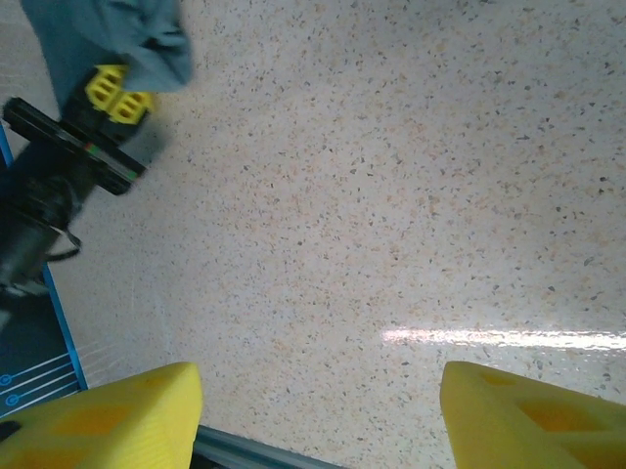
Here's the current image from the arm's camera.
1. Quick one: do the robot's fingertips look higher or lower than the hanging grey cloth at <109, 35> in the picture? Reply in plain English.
In the picture, the robot's fingertips appear lower than the hanging grey cloth at <109, 35>.
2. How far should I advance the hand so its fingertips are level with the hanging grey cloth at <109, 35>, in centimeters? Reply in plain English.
Looking down the gripper's axis, the fingertips are behind the hanging grey cloth at <109, 35> by 28.6 centimeters.
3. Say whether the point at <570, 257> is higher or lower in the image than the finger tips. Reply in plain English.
In the image, the point at <570, 257> appears higher than the finger tips.
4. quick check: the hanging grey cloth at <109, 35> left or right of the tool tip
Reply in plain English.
Horizontally, the hanging grey cloth at <109, 35> is offset from the gripper to the left.
